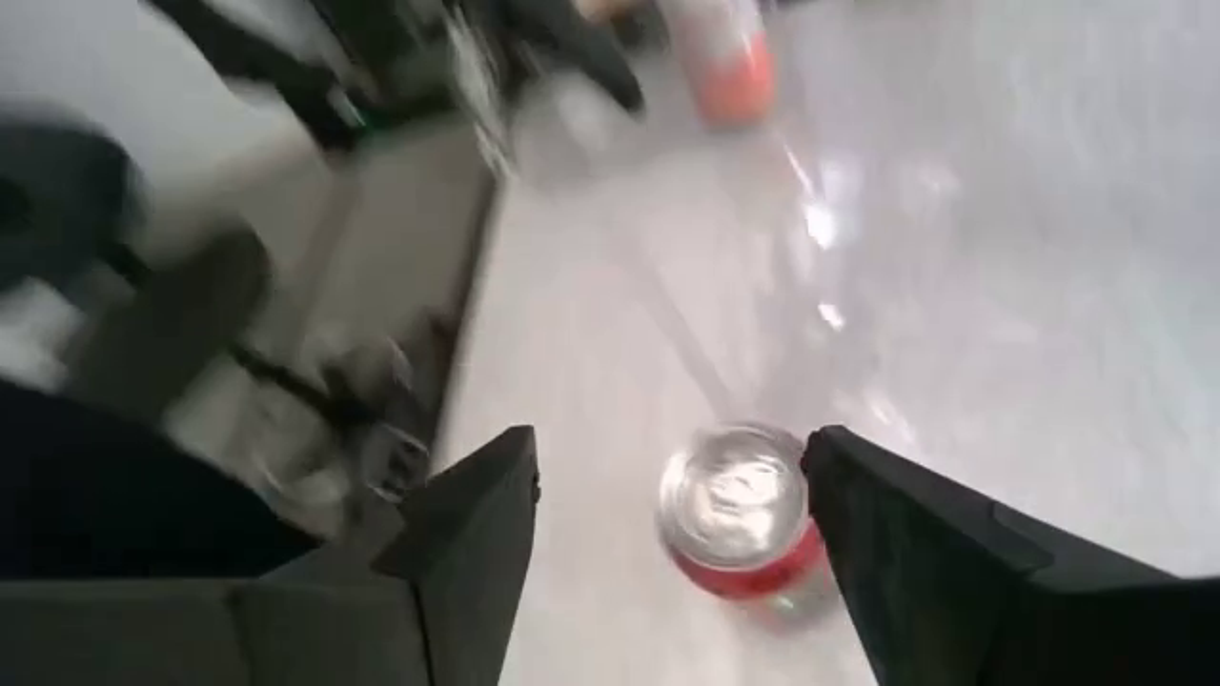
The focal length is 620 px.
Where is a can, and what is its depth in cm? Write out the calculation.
Location: (738, 532)
Endpoints: (717, 427), (754, 596)
Span in the image = sqrt((754 - 717)^2 + (596 - 427)^2) = 173 px
Physical span ≈ 6.1 cm
Depth = focal length * physical span / span in the image = 620 * 6.1 / 173 = 21.9 cm
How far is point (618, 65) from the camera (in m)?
0.247
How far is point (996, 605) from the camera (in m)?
0.061
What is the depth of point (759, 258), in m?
0.431
